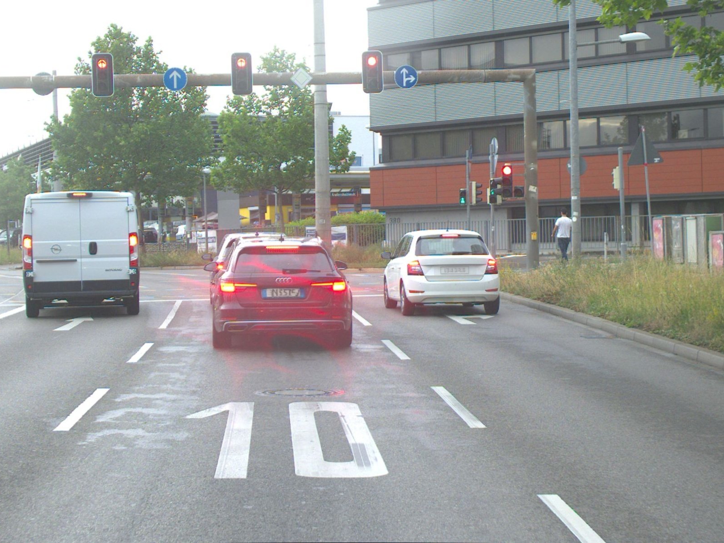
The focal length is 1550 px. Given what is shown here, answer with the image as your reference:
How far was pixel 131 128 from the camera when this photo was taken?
6858 cm

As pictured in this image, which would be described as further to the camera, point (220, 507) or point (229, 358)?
point (229, 358)

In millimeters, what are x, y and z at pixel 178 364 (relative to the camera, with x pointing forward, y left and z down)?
(17107, 2021, 1024)

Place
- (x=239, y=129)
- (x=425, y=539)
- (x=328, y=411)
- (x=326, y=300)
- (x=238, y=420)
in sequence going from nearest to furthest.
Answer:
(x=425, y=539), (x=238, y=420), (x=328, y=411), (x=326, y=300), (x=239, y=129)

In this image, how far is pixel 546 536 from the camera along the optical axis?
7.87 m

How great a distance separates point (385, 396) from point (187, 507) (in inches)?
216

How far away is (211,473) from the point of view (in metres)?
9.85

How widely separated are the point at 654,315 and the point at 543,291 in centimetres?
791

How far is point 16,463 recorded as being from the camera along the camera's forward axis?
10119 mm

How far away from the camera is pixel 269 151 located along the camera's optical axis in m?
62.6

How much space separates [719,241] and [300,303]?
40.3ft

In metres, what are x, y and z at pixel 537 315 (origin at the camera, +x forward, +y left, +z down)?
(25.33, -2.86, 0.71)

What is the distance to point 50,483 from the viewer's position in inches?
368

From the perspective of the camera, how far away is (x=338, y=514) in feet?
27.7

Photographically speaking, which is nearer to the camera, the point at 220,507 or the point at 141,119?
the point at 220,507

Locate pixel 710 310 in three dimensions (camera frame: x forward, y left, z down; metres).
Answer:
(20.44, -4.58, 0.51)

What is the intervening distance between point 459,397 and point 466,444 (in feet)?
10.0

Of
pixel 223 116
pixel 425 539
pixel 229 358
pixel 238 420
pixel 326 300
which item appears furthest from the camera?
pixel 223 116

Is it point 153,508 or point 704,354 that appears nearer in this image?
point 153,508

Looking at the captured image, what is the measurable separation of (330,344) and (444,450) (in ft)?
29.9

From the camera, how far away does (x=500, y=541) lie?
7703mm

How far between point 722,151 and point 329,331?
4850cm

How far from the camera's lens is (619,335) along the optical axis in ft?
69.6
